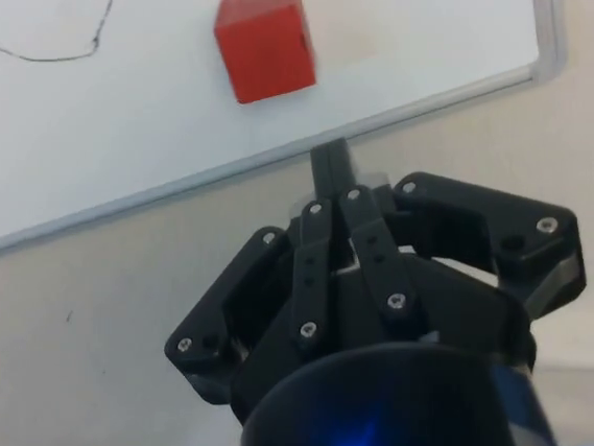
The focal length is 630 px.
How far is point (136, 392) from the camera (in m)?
0.653
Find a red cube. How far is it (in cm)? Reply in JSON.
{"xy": [263, 37], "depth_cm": 35.6}
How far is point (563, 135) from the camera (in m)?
0.449
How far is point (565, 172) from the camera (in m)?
0.468
